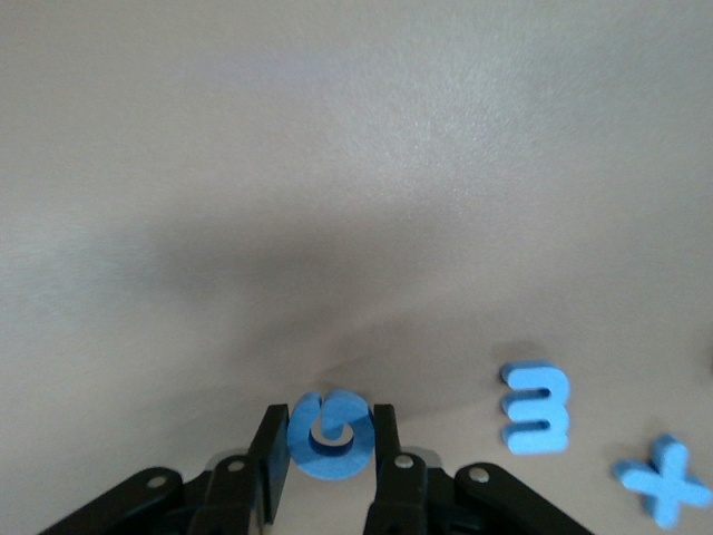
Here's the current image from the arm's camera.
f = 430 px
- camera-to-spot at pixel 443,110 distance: 0.150 m
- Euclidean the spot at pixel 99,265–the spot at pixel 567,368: 0.182 m
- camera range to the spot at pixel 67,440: 0.171 m
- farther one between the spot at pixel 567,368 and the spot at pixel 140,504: The spot at pixel 567,368
